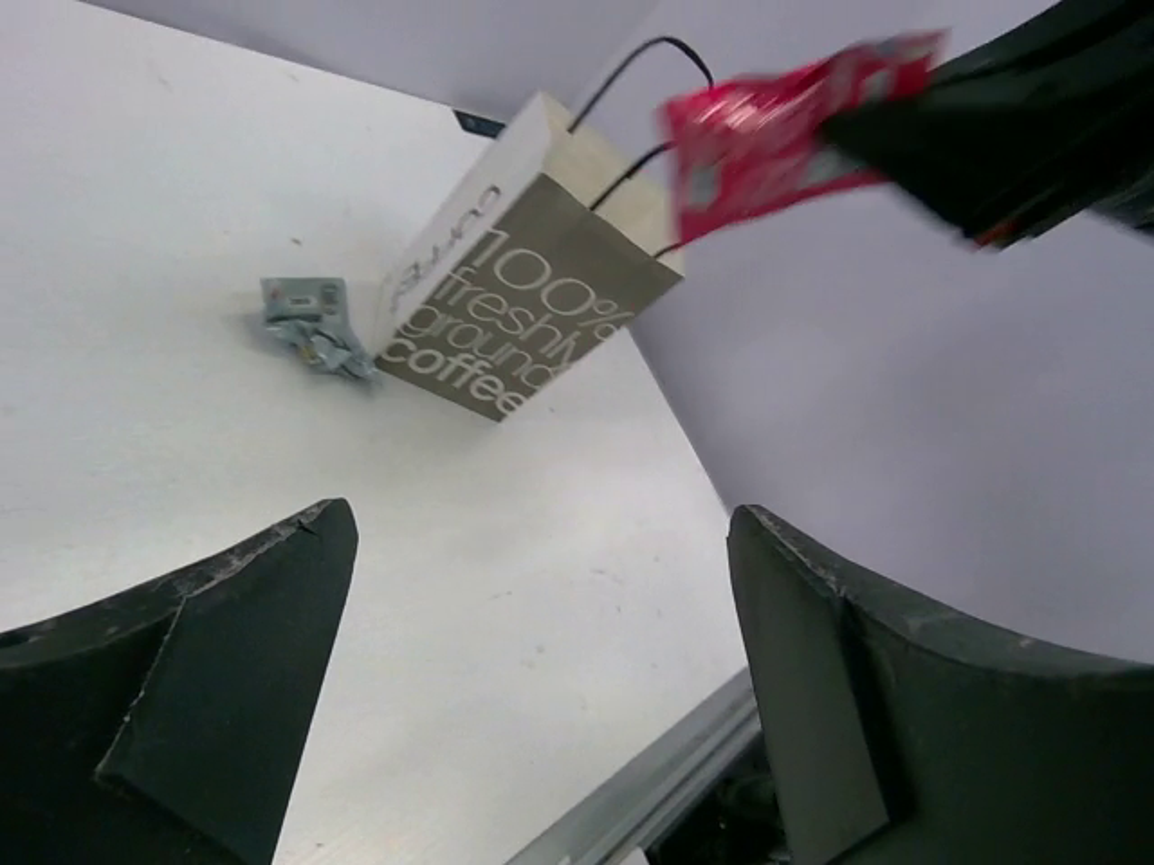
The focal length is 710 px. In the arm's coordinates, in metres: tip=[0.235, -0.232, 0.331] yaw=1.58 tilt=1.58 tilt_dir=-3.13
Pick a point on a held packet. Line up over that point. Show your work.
Held packet: pixel (776, 136)
Going straight down, the gripper lands at: (130, 794)
Error right in the image ≈ 0.082 m
Error up in the image ≈ 0.201 m
Image right, in the arm's axes = (cos(yaw), sin(yaw)) = (cos(1.58), sin(1.58)) = (-0.009, 1.000)
Image up, in the arm's axes = (-sin(yaw), cos(yaw)) = (-1.000, -0.009)
Move = error right × image right + error up × image up = 0.082 × (-0.009, 1.000) + 0.201 × (-1.000, -0.009) = (-0.202, 0.080) m
Goal = tip + move = (0.235, -0.232) + (-0.202, 0.080) = (0.033, -0.152) m
Length of the move = √((-0.202)² + 0.080²) = 0.217 m
Lined up already (within 0.02 m)? 0.217 ≥ 0.02, so no
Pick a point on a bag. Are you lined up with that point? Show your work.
Bag: pixel (525, 298)
Going straight down, the gripper lands at: (130, 794)
Error right in the image ≈ 0.108 m
Error up in the image ≈ 0.316 m
Image right, in the arm's axes = (cos(yaw), sin(yaw)) = (cos(1.58), sin(1.58)) = (-0.009, 1.000)
Image up, in the arm's axes = (-sin(yaw), cos(yaw)) = (-1.000, -0.009)
Move = error right × image right + error up × image up = 0.108 × (-0.009, 1.000) + 0.316 × (-1.000, -0.009) = (-0.317, 0.105) m
Goal = tip + move = (0.235, -0.232) + (-0.317, 0.105) = (-0.082, -0.127) m
Length of the move = √((-0.317)² + 0.105²) = 0.334 m
Lined up (within 0.02 m)? 0.334 ≥ 0.02, so no
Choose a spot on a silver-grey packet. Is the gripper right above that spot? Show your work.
Silver-grey packet: pixel (311, 323)
Going straight down, the gripper lands at: (130, 794)
Error right in the image ≈ -0.001 m
Error up in the image ≈ 0.304 m
Image right, in the arm's axes = (cos(yaw), sin(yaw)) = (cos(1.58), sin(1.58)) = (-0.009, 1.000)
Image up, in the arm's axes = (-sin(yaw), cos(yaw)) = (-1.000, -0.009)
Move = error right × image right + error up × image up = -0.001 × (-0.009, 1.000) + 0.304 × (-1.000, -0.009) = (-0.304, -0.004) m
Goal = tip + move = (0.235, -0.232) + (-0.304, -0.004) = (-0.069, -0.236) m
Length of the move = √((-0.304)² + (-0.004)²) = 0.304 m
Lined up (within 0.02 m)? 0.304 ≥ 0.02, so no
